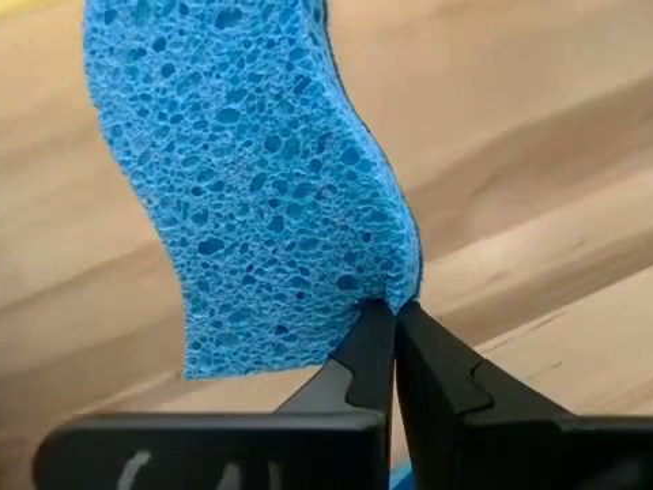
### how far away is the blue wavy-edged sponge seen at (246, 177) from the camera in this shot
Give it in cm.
~10.8 centimetres

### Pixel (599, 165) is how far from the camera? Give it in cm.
~20.9 centimetres

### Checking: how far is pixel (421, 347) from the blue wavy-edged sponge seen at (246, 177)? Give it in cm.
~5.8 centimetres

